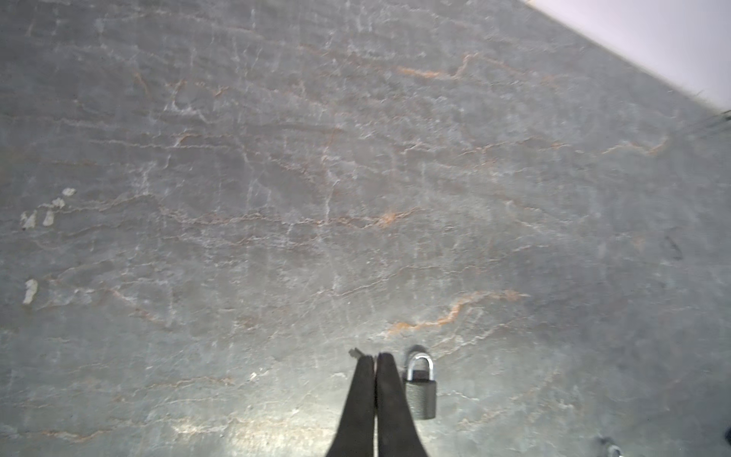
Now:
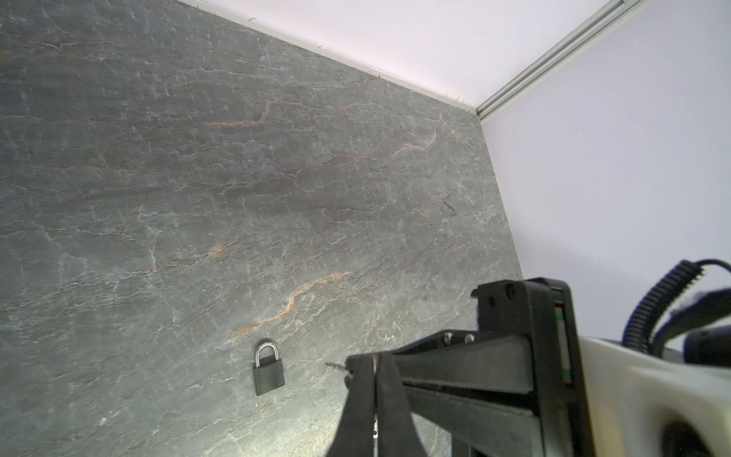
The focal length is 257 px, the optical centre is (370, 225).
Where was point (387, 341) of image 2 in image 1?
[562, 409]
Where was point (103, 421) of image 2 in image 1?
[253, 376]
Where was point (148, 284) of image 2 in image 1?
[318, 237]
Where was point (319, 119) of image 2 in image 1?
[520, 86]
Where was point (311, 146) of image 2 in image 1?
[506, 119]
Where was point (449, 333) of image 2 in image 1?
moved
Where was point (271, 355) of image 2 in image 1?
[423, 371]
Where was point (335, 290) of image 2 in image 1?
[508, 314]
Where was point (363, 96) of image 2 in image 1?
[577, 67]
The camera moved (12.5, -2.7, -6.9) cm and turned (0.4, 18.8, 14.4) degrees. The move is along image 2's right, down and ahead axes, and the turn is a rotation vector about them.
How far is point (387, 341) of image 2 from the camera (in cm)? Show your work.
In image 1: (562, 409)
Lens distortion: small, but non-square pixels can throw off triangulation
Depth ~ 41.3 cm
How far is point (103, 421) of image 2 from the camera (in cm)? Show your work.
In image 1: (253, 376)
Lens distortion: small, but non-square pixels can throw off triangulation
Depth ~ 23.9 cm
